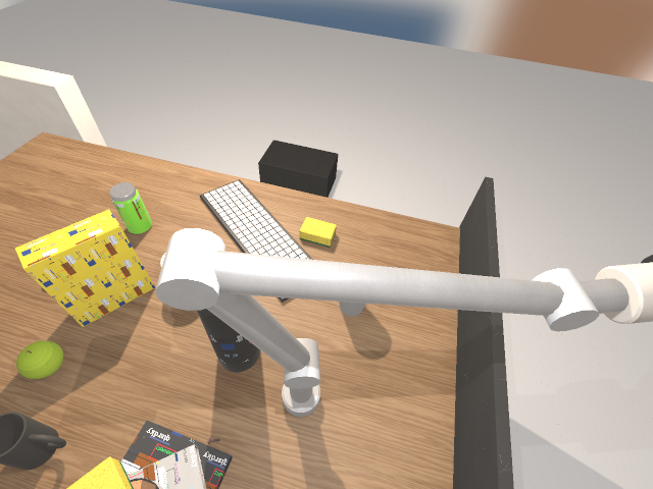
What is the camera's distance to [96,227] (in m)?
0.66

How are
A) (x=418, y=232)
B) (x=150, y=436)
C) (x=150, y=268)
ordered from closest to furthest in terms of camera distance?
(x=150, y=436), (x=150, y=268), (x=418, y=232)

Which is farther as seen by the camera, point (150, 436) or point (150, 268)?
point (150, 268)

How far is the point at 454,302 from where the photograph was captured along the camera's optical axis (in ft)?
1.30

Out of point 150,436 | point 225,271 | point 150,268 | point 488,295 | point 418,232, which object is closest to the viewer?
point 225,271

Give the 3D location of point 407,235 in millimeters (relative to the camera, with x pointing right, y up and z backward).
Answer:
(227, 24, -983)

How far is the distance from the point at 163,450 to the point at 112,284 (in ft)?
1.14

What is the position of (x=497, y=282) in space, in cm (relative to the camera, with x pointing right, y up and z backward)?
(20.1, -4.5, -41.2)

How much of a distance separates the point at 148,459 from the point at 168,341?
8.78 inches

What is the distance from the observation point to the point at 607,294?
0.43 m

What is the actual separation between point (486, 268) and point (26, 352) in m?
0.90

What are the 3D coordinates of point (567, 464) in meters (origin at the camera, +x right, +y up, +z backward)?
(0.971, -0.885, -1.411)

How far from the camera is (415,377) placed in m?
0.73

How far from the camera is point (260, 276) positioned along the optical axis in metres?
0.34

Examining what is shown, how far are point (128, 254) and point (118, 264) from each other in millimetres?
28

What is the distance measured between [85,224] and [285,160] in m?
1.66

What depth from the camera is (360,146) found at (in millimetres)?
2745

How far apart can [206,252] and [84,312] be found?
57.1cm

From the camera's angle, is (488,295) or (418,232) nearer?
(488,295)

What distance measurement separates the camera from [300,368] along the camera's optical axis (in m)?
0.52

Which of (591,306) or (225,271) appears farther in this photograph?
(591,306)

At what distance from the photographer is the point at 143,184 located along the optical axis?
3.445 feet

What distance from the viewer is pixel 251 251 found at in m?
0.89
